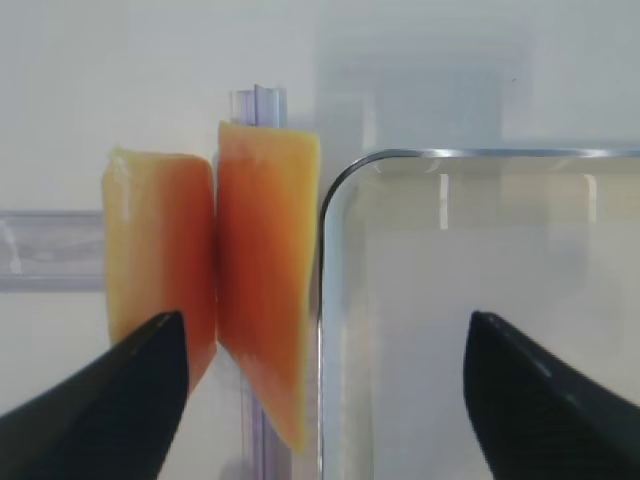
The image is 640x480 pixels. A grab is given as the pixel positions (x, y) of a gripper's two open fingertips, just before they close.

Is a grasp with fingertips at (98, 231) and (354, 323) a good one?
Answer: Yes

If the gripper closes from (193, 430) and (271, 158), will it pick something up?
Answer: No

